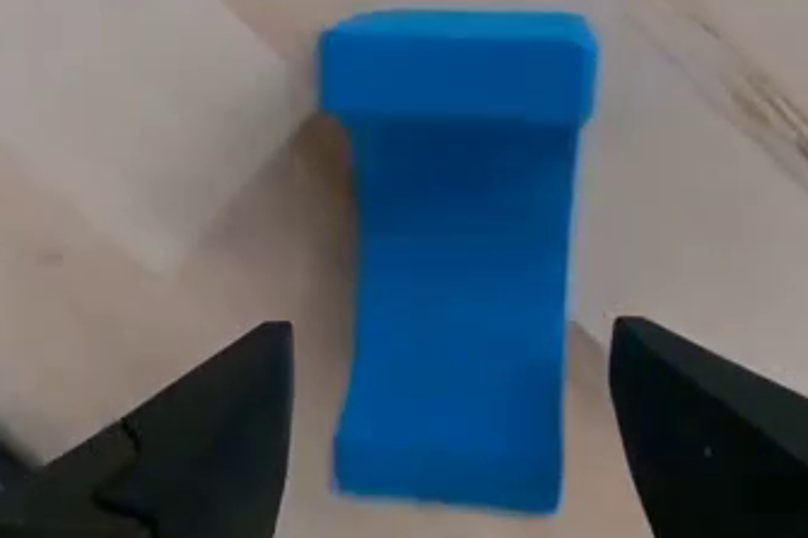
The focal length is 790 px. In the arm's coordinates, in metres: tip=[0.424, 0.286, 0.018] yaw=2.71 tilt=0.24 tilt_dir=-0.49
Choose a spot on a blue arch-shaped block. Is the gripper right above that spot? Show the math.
Blue arch-shaped block: pixel (457, 254)
Where the gripper would land: (462, 350)
Offset right in the picture ≈ -0.001 m
Offset up in the picture ≈ 0.014 m
Picture right, in the arm's axes = (cos(yaw), sin(yaw)) = (cos(2.71), sin(2.71)) = (-0.908, 0.418)
Picture up, in the arm's axes = (-sin(yaw), cos(yaw)) = (-0.418, -0.908)
Move = offset right · picture right + offset up · picture up = -0.001 · (-0.908, 0.418) + 0.014 · (-0.418, -0.908) = (-0.005, -0.013) m
Target = tip + move = (0.424, 0.286) + (-0.005, -0.013) = (0.419, 0.273) m
Length of the move = √((-0.005)² + (-0.013)²) = 0.014 m
Lined up (within 0.02 m)? 0.014 < 0.02, so yes
